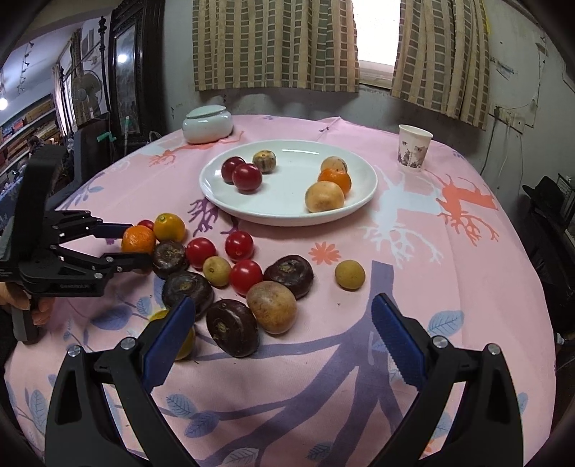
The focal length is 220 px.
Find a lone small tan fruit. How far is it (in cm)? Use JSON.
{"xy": [349, 274], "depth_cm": 17.9}
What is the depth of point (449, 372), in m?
0.046
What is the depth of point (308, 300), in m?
0.181
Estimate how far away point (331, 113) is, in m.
0.951
